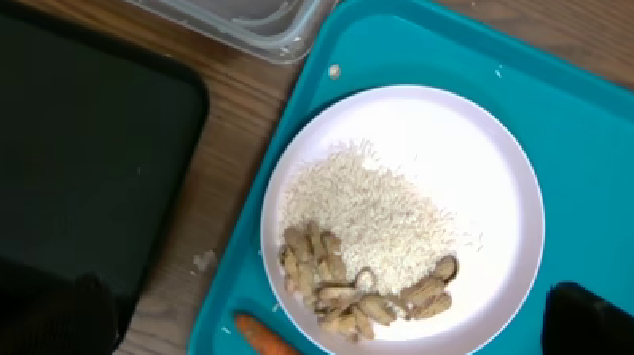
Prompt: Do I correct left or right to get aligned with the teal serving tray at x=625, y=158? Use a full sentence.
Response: From the hand's current position, the teal serving tray is to the right.

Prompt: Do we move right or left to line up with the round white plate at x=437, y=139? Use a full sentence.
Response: Compared with the jaws, the round white plate at x=437, y=139 is off to the right.

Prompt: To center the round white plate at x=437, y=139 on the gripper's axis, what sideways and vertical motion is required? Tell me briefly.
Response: Move 72 mm right and 94 mm down.

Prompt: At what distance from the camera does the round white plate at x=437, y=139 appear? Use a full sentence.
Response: The depth of the round white plate at x=437, y=139 is 350 mm.

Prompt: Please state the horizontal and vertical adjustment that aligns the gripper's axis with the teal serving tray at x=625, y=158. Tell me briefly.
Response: The gripper should go 210 mm right and 115 mm down.

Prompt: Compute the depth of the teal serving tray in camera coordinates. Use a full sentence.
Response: The picture puts the teal serving tray at a depth of 368 mm.

